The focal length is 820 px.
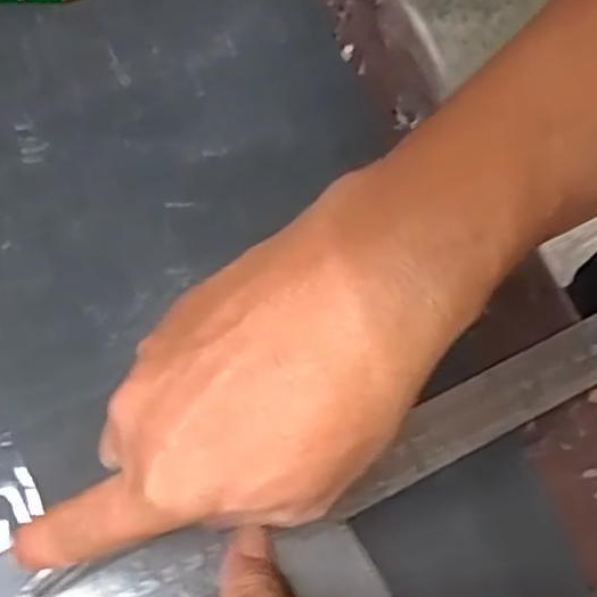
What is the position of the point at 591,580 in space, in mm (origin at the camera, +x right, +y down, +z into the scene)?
(122, 118, 344)

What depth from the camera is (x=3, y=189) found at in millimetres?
386

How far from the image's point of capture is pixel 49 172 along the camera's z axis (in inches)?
15.44

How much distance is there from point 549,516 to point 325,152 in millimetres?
200

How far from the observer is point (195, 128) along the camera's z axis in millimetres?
409

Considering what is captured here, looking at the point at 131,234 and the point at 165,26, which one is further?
the point at 165,26

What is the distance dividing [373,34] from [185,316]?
263 mm

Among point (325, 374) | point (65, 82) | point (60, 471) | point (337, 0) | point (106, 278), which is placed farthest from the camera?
point (337, 0)

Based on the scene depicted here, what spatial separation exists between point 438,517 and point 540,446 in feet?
0.194

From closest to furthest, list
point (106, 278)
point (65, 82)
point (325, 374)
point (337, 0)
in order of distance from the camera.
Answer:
point (325, 374), point (106, 278), point (65, 82), point (337, 0)

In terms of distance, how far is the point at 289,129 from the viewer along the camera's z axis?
0.421 meters

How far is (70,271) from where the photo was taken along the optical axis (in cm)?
36.9

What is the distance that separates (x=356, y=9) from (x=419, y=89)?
2.44 inches

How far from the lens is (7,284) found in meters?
0.363

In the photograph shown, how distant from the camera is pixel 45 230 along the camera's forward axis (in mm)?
378

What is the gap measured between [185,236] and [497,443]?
169 mm

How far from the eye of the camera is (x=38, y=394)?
0.341 metres

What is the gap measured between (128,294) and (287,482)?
0.529ft

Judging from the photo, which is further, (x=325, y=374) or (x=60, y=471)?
(x=60, y=471)

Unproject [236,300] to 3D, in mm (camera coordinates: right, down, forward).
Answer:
(-19, 1, 244)

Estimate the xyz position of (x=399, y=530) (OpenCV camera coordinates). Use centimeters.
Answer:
(4.1, 9.6, 33.6)

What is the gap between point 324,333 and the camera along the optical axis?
225mm

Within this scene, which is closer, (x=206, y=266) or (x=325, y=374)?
(x=325, y=374)
